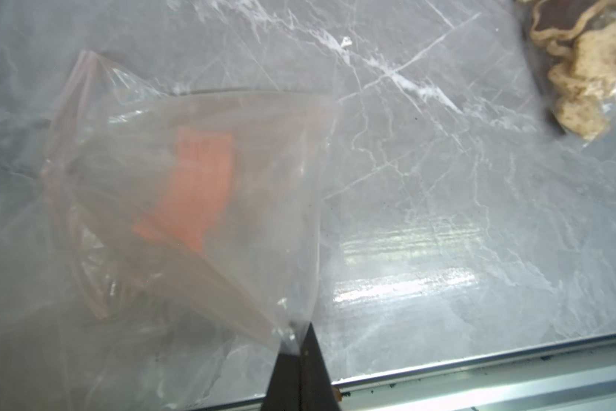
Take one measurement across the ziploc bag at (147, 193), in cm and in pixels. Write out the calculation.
Real size ≈ 16.6 cm
Edges: (42, 175), (318, 224)
Apparent size = sqrt((318 - 42)^2 + (224 - 175)^2) = 280 px
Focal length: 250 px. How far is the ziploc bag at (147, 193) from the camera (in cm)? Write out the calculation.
Depth = focal length * real size / apparent size = 250 * 16.6 / 280 = 14.8 cm
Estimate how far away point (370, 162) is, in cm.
15.5
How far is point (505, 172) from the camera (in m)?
0.158
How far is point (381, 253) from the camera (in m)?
0.154
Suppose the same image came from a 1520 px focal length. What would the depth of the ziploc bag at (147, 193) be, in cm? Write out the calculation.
Depth = focal length * real size / apparent size = 1520 * 16.6 / 280 = 90.1 cm
